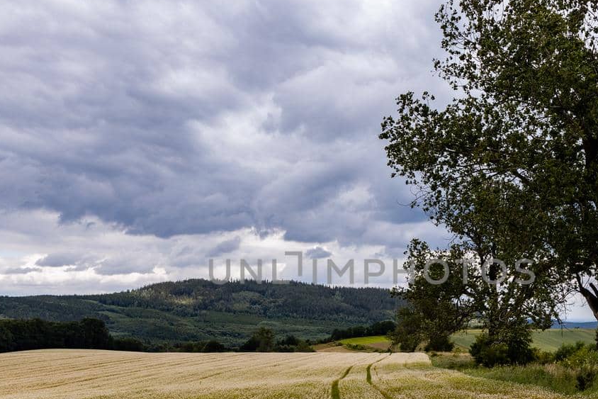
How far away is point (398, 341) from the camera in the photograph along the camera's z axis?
86.7 feet

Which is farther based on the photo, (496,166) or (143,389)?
(143,389)

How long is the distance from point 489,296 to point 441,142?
7515 millimetres

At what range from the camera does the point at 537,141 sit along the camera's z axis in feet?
75.2

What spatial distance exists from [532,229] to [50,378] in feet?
141

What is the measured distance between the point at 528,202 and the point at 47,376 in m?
44.7

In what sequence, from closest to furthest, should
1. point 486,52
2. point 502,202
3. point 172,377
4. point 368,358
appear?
1. point 502,202
2. point 486,52
3. point 172,377
4. point 368,358

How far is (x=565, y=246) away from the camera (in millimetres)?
20466

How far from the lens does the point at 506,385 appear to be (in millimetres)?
26259

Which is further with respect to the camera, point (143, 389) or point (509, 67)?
point (143, 389)

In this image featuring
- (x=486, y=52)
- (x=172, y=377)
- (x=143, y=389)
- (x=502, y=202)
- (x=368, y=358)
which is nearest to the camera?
(x=502, y=202)

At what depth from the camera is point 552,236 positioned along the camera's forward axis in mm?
20374

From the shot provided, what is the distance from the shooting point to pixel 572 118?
23105mm

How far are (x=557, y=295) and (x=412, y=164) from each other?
878 cm

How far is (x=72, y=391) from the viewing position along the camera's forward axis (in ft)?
114

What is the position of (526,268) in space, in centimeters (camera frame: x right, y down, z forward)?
(916, 276, 2025)

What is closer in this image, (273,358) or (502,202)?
(502,202)

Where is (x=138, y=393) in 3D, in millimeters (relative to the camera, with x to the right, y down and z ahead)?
(-8959, 11095, 30614)

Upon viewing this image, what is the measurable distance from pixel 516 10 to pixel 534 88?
444 cm

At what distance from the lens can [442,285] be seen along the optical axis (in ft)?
76.0

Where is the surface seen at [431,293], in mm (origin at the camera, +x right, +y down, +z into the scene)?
(6023, 4227, 23271)

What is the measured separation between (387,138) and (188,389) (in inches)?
748

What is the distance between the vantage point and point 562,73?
68.0 feet
